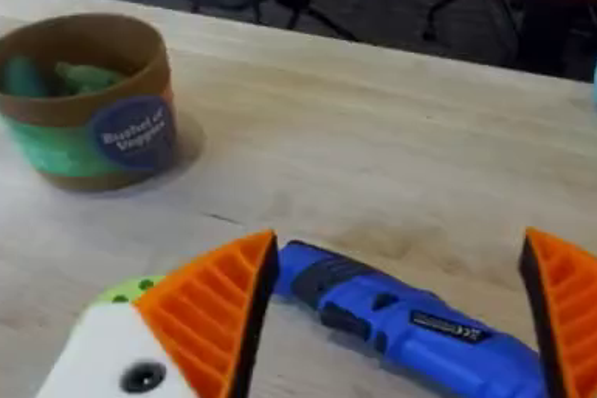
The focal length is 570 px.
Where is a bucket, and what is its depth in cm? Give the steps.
Location: (95, 138)
Opposite edges: (61, 18), (95, 190)
Apparent size = sqrt((95 - 61)**2 + (190 - 18)**2) = 175 px
Real size ~ 16.2 cm
Depth = focal length * real size / apparent size = 570 * 16.2 / 175 = 52.8 cm
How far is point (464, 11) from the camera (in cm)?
242.5
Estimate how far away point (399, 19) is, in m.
2.401
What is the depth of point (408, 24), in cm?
237.2
